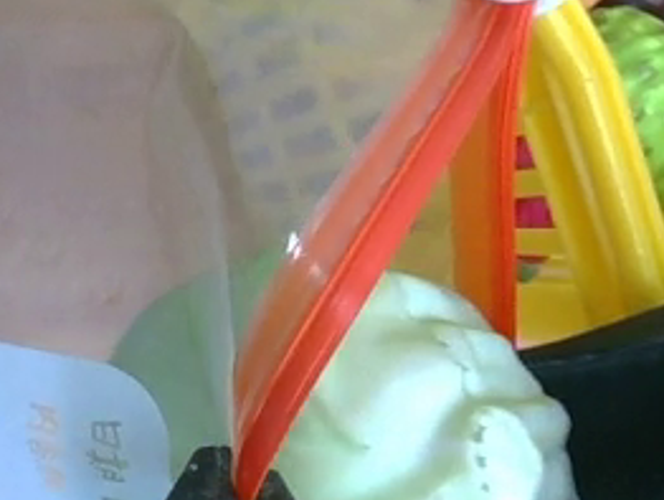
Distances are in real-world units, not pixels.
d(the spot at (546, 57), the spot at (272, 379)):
5 in
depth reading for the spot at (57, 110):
13 in
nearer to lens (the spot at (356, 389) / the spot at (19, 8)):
The spot at (356, 389)
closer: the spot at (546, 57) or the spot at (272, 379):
The spot at (272, 379)
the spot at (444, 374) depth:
7 in
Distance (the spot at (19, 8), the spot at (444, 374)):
9 in
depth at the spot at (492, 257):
7 in
